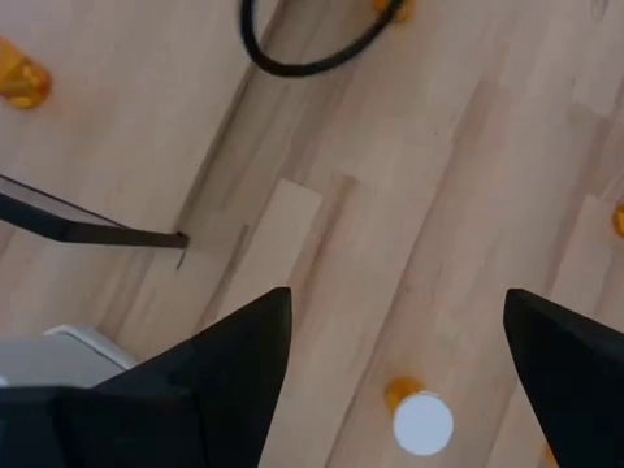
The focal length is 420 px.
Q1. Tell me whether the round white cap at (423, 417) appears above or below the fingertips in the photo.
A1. below

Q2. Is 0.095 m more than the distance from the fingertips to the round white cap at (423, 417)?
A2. no

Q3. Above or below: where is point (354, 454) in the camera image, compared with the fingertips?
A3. below

